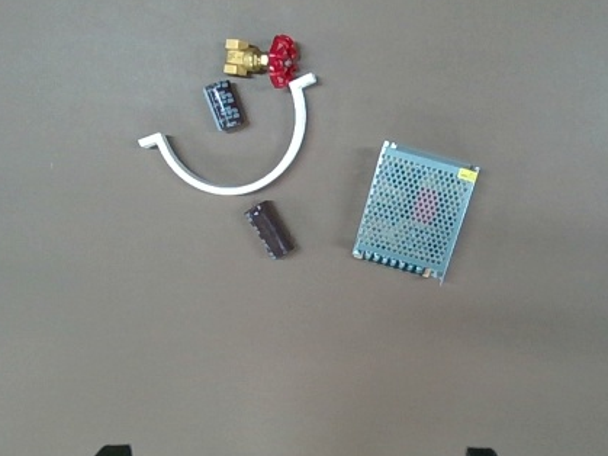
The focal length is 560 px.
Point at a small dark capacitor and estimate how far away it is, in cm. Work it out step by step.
Location: (225, 106)
Edges: (215, 82), (233, 128)
Apparent span = √((233 - 215)² + (128 - 82)²) = 49 px
Actual span ≈ 4.9 cm
Distance = focal length × actual span / apparent span = 560 × 4.9 / 49 = 56.0 cm
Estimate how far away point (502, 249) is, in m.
0.622
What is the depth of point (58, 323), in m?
0.671
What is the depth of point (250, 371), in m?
0.671
